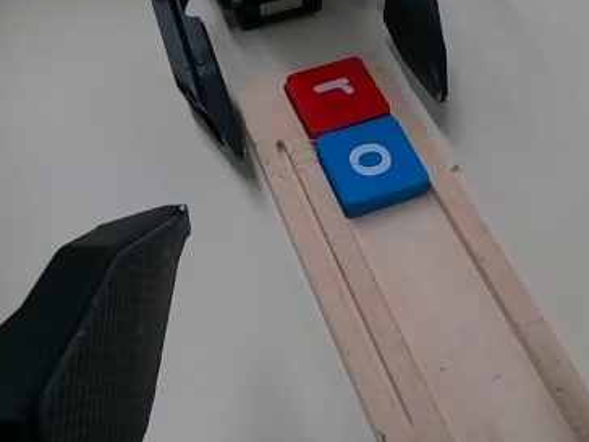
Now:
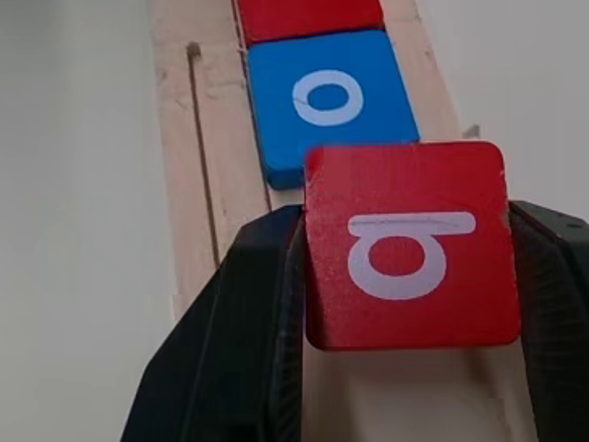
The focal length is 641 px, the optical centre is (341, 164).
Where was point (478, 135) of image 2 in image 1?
[458, 168]
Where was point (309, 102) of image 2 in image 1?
[360, 163]
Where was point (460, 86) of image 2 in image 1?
[443, 143]
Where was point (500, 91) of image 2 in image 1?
[467, 142]
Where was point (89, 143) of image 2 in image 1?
[229, 209]
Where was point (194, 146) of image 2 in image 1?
[297, 200]
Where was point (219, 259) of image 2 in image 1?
[329, 260]
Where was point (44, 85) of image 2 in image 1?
[190, 180]
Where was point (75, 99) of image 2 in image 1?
[212, 185]
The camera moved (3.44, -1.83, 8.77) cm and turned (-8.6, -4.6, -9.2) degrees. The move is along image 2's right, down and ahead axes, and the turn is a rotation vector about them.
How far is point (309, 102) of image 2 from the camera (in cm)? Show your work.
Match in image 1: (360, 163)
Lens distortion: small
Corrected for the turn = (360, 163) rotated by (8.6, 4.6, 9.2) degrees = (420, 73)
Disparity in x = 420 - 309 = 111 px
Pixels from centre = 420 - 341 = 79 px
Depth = (focal length × move right - pixels from centre × move ahead) / disparity = (641 × 3.44 - 79 × 8.77) / 111 = (2205.04 - 692.83) / 111 = 1512.21 / 111 = 13.6 cm
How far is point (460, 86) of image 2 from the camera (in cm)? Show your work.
Match in image 1: (443, 143)
Lens distortion: small
Corrected for the turn = (443, 143) rotated by (8.6, 4.6, 9.2) degrees = (508, 66)
Disparity in x = 508 - 460 = 48 px
Pixels from centre = 508 - 341 = 167 px
Depth = (focal length × move right - pixels from centre × move ahead) / disparity = (641 × 3.44 - 167 × 8.77) / 48 = (2205.04 - 1464.59) / 48 = 740.45 / 48 = 15.4 cm
